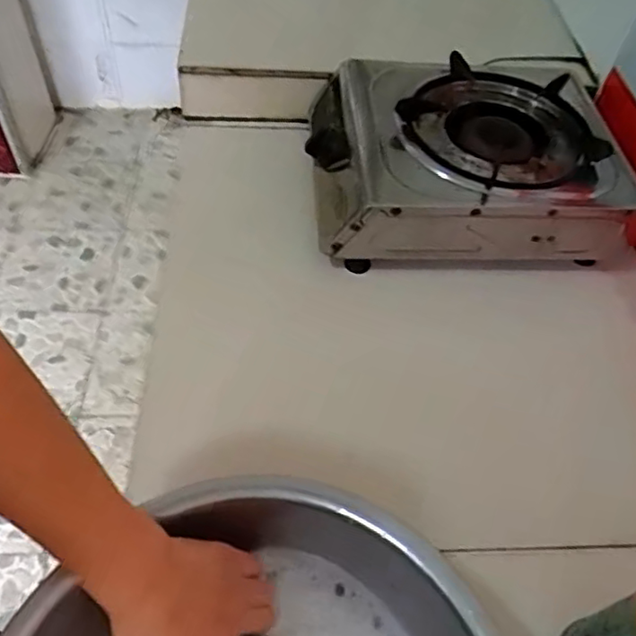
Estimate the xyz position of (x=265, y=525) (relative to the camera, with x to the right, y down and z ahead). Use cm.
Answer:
(-4.1, 16.3, 48.6)

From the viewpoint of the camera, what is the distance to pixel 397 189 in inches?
26.10

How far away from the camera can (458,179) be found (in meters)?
0.691

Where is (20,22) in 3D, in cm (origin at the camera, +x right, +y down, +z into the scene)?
(-87.4, -86.7, 177.6)

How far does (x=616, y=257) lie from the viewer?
2.462 feet

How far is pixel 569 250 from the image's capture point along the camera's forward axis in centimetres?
73.1

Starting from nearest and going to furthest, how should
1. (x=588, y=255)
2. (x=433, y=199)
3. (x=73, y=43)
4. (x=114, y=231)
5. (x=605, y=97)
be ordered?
(x=433, y=199)
(x=588, y=255)
(x=605, y=97)
(x=114, y=231)
(x=73, y=43)

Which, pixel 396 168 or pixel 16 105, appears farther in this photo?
pixel 16 105

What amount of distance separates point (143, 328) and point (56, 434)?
129.2 cm

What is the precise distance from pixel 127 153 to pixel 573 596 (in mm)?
2013

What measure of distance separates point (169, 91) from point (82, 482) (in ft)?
6.487

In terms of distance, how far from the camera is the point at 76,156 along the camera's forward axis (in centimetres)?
200.1

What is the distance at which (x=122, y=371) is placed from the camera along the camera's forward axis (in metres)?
1.507

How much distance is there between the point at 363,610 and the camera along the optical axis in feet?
1.568

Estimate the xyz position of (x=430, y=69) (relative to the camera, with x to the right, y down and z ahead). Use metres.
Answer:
(0.155, -0.343, 0.830)

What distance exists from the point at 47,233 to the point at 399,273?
1.415 m

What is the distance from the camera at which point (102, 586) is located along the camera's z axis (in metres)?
0.355

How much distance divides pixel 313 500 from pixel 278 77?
2.016ft

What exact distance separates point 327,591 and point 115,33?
205.2 centimetres

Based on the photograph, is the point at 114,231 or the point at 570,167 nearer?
the point at 570,167

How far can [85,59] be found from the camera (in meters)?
2.085

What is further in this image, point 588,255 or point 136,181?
point 136,181

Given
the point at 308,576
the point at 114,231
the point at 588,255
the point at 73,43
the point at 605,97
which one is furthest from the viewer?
the point at 73,43
